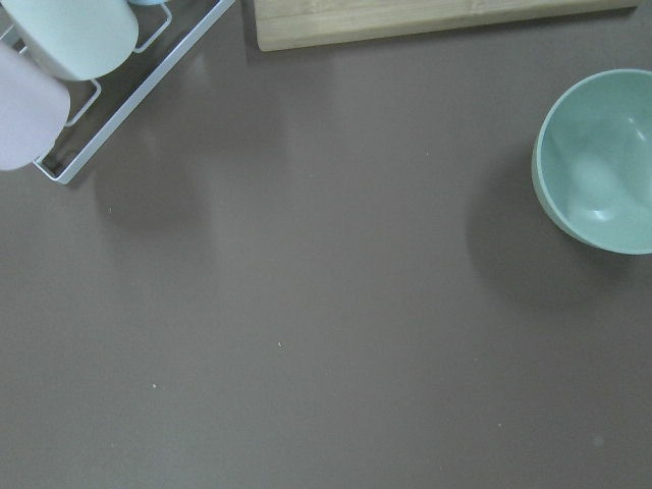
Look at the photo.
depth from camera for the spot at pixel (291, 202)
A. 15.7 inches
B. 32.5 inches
A
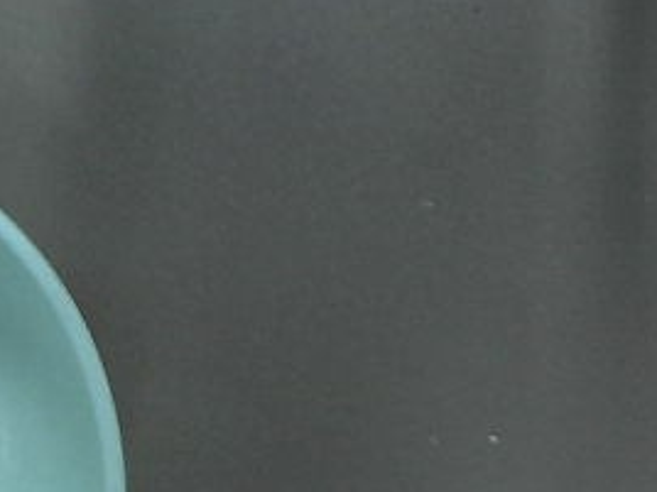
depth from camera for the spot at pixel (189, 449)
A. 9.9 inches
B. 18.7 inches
A
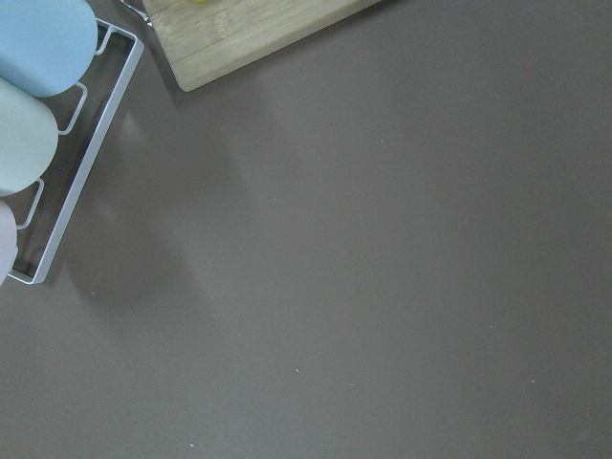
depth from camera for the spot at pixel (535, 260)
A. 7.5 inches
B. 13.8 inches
B
